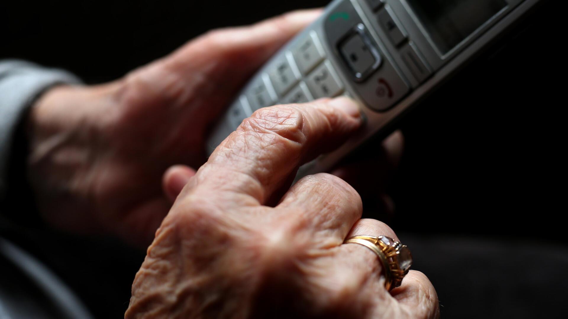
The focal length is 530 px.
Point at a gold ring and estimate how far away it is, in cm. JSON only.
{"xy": [387, 257], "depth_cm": 16.4}
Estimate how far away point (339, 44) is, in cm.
22.8
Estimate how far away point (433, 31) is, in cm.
20.6
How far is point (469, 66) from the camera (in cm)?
20.1
